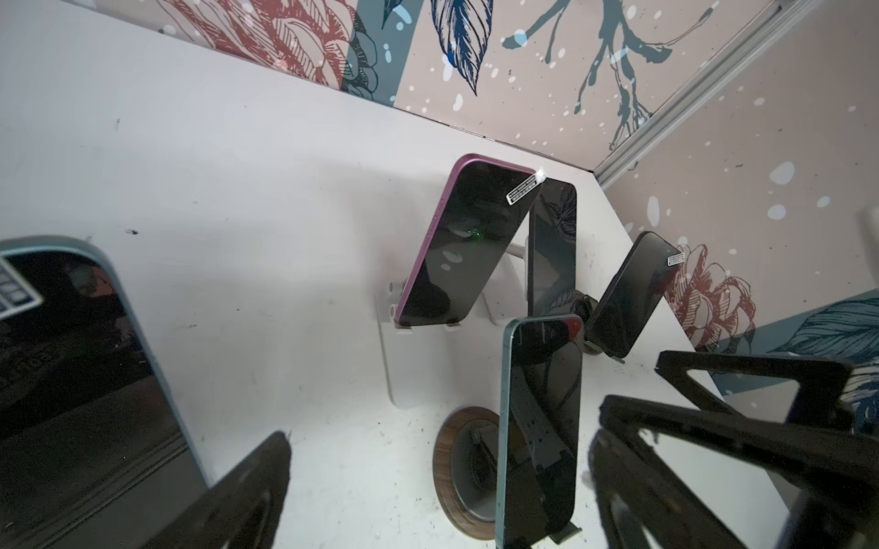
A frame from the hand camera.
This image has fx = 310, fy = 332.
Find the distance between the purple phone near [490, 193] and the black phone near [642, 279].
0.289 m

What is the length of the black phone near [642, 279] at its widest or tallest, whichever is longer?
0.147 m

